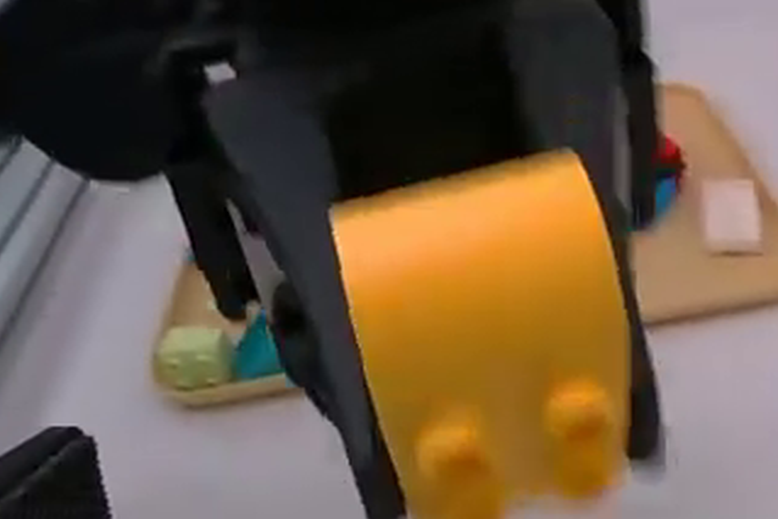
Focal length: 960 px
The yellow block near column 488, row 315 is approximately three centimetres in width.
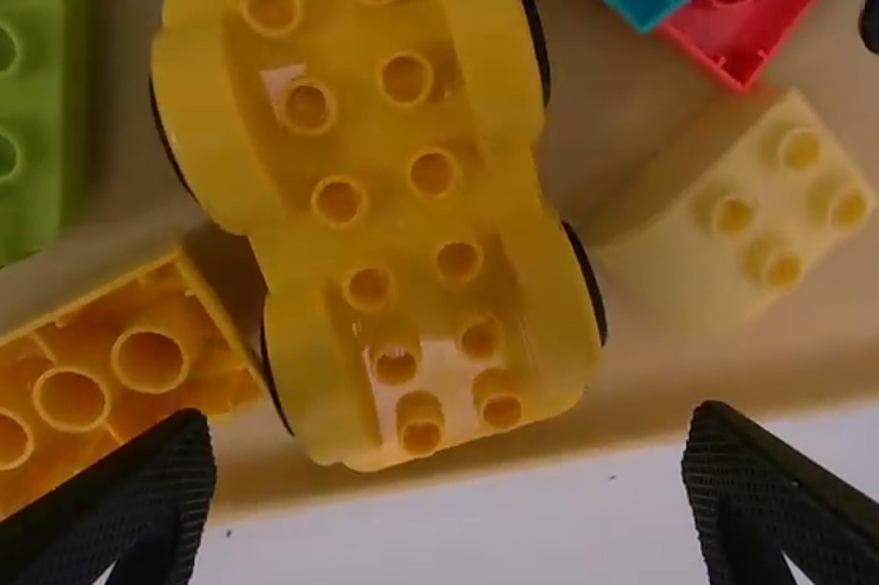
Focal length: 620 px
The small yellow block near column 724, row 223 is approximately five centimetres in width.
